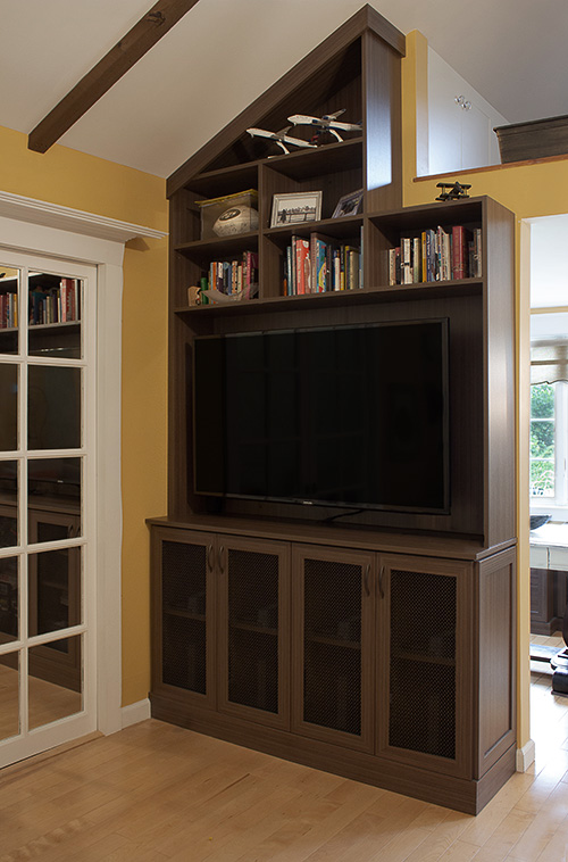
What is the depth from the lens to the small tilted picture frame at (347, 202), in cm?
319.7
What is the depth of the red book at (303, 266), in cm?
324.2
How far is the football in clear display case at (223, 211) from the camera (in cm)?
350.8
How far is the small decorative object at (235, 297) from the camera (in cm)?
348.2
